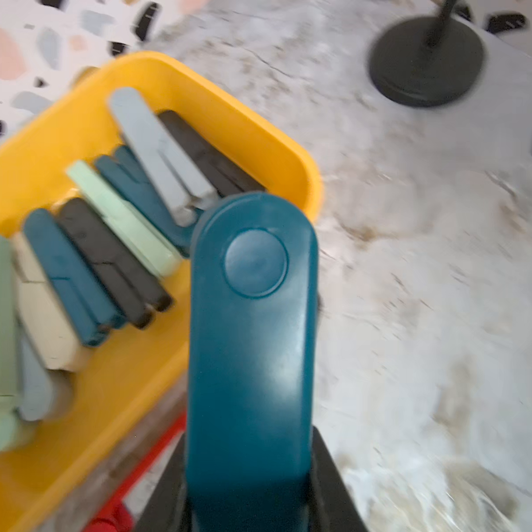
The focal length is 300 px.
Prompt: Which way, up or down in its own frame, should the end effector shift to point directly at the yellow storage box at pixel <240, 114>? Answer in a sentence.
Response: In the gripper's frame, pointing straight at the yellow storage box at pixel <240, 114> requires the gripper to move up.

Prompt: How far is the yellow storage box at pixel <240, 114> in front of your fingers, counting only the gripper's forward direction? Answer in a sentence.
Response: The yellow storage box at pixel <240, 114> lies ahead of the gripper tips, along the gripper axis, by 20.9 centimetres.

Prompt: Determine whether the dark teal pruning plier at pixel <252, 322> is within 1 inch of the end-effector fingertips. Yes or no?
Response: No

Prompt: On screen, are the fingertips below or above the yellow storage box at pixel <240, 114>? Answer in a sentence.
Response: In the image, the fingertips are below the yellow storage box at pixel <240, 114>.

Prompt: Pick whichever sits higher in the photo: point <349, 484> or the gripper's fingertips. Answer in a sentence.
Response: The gripper's fingertips are higher in the photo.

